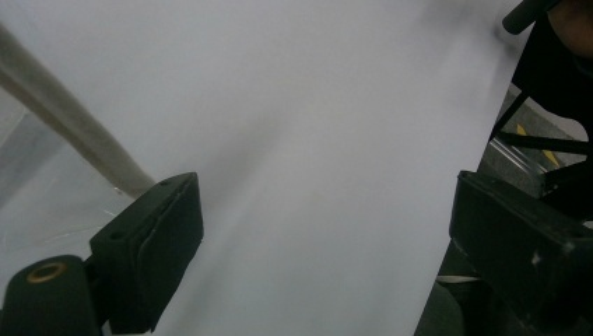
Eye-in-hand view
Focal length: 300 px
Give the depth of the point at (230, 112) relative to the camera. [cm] Roughly 20.1 centimeters.
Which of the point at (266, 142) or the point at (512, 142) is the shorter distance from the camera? The point at (266, 142).
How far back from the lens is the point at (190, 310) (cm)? Roughly 15.3 centimeters.
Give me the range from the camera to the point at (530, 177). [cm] Roughly 124.5 centimeters.
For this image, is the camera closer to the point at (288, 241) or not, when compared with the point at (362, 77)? Yep.
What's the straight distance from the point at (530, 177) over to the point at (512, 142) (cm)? Roughly 18.8 centimeters.
